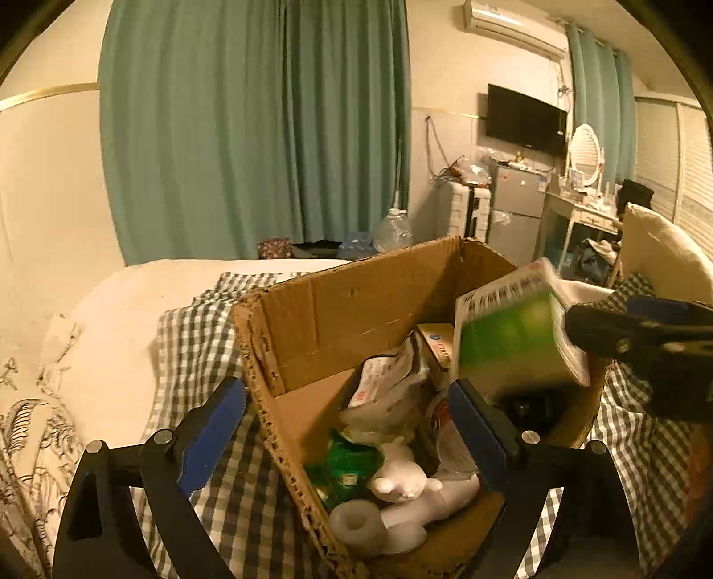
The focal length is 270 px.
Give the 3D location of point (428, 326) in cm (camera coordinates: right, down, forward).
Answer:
(10.2, 2.7, 33.3)

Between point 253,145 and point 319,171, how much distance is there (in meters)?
0.64

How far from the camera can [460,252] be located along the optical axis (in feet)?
1.02

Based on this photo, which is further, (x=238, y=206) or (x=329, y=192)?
(x=329, y=192)

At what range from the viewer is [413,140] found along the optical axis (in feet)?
5.50

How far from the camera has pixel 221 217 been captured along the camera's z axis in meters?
1.12

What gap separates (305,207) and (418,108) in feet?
3.83

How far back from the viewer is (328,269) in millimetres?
238

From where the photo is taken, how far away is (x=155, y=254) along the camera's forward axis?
2.466 feet

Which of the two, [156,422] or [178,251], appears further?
[178,251]

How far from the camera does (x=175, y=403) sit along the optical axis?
0.27 metres

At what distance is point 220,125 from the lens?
959mm

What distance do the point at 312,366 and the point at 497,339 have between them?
0.19 m

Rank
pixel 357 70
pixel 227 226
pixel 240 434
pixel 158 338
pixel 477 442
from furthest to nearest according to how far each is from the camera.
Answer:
1. pixel 357 70
2. pixel 227 226
3. pixel 158 338
4. pixel 240 434
5. pixel 477 442

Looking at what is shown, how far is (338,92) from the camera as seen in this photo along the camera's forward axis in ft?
5.15

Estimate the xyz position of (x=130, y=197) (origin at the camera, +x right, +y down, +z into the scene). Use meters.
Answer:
(-0.652, -0.322, 0.590)

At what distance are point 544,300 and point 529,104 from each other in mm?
2205

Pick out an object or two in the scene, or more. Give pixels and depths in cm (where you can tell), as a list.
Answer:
- white pouch [388, 379]
- green-and-white carton [513, 339]: 15.5 cm
- green packet [343, 463]: 19.4 cm
- white tube [357, 526]
- open cardboard box [357, 303]: 27.0 cm
- white figurine [401, 477]: 16.4 cm
